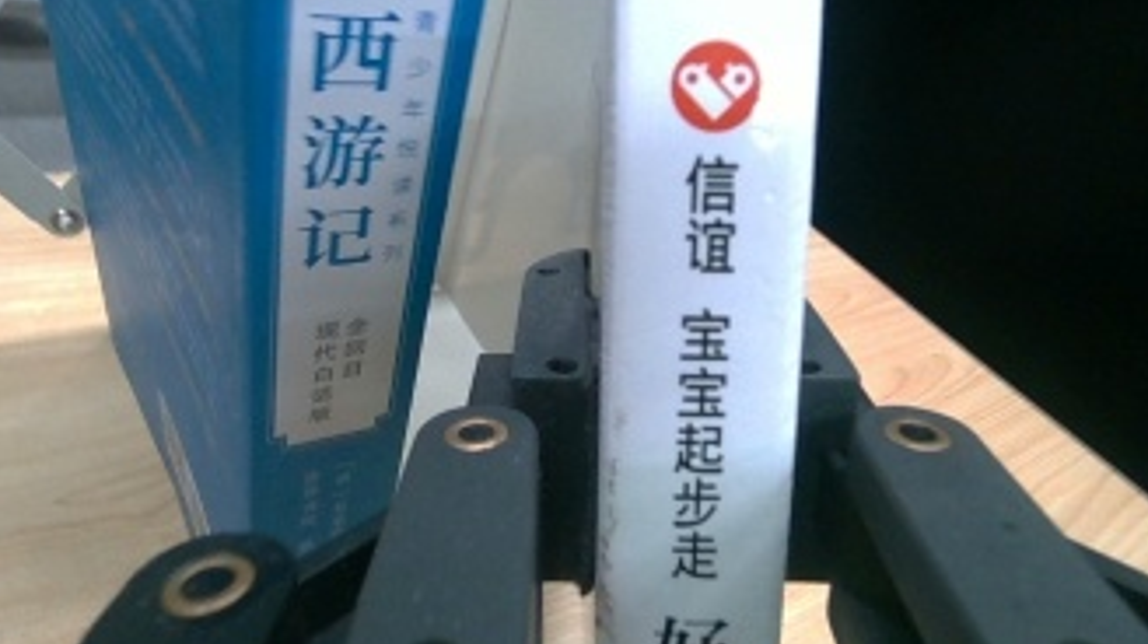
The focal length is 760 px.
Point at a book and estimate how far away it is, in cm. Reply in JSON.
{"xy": [715, 8], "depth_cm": 6.5}
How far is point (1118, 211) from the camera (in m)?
0.75
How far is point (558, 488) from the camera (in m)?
0.08
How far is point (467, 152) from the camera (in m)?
0.32
